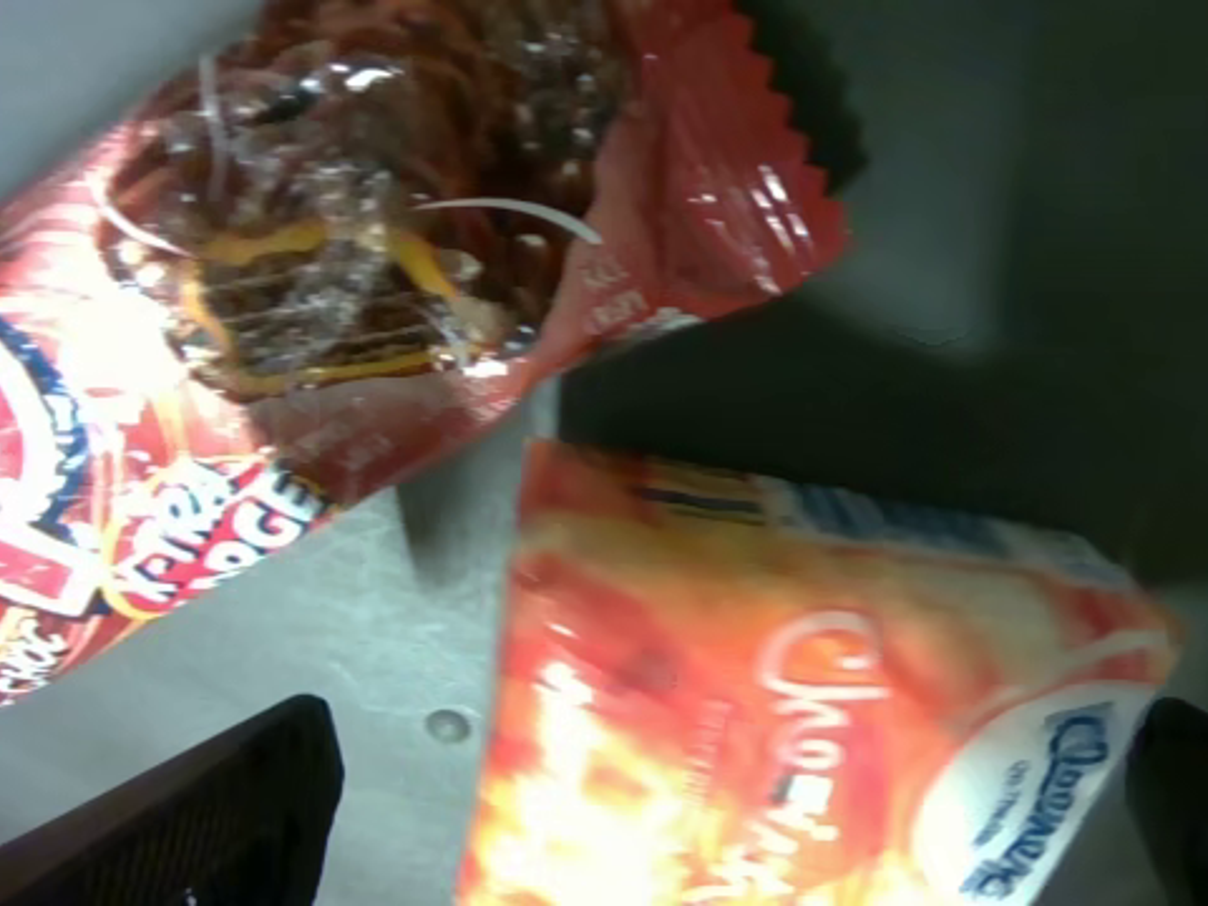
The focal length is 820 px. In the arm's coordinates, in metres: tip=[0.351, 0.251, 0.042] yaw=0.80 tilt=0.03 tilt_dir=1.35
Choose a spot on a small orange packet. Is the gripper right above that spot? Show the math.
Small orange packet: pixel (831, 678)
Going straight down, the gripper lands at: (720, 743)
Error right in the image: about 0.012 m
Error up in the image: about 0.015 m
Image right, in the arm's axes = (cos(yaw), sin(yaw)) = (cos(0.80), sin(0.80)) = (0.697, 0.717)
Image up, in the arm's axes = (-sin(yaw), cos(yaw)) = (-0.717, 0.697)
Move = error right * image right + error up * image up = 0.012 * (0.697, 0.717) + 0.015 * (-0.717, 0.697) = (-0.002, 0.019) m
Goal = tip + move = (0.351, 0.251) + (-0.002, 0.019) = (0.349, 0.270) m
Distance to move = sqrt((-0.002)^2 + 0.019^2) = 0.019 m
Lined up (within 0.02 m)? 0.019 < 0.02, so yes
